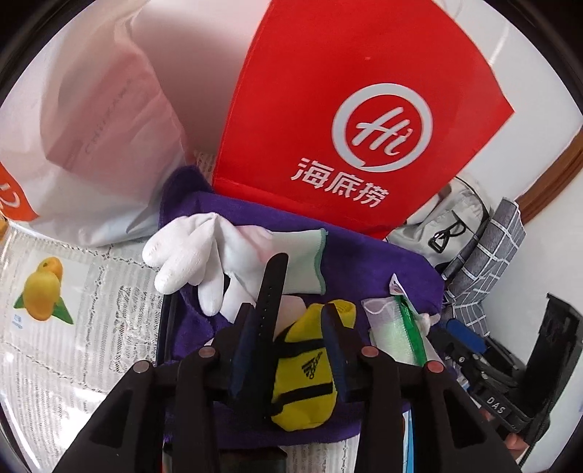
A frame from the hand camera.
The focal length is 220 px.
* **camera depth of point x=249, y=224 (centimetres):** 20.9
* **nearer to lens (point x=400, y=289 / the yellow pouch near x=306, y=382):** yellow pouch near x=306, y=382
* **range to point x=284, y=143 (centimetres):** 15.9
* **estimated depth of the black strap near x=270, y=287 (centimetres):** 14.4
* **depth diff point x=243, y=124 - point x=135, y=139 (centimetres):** 3.9
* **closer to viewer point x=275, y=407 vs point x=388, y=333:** point x=275, y=407
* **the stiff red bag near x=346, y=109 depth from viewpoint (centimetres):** 13.0
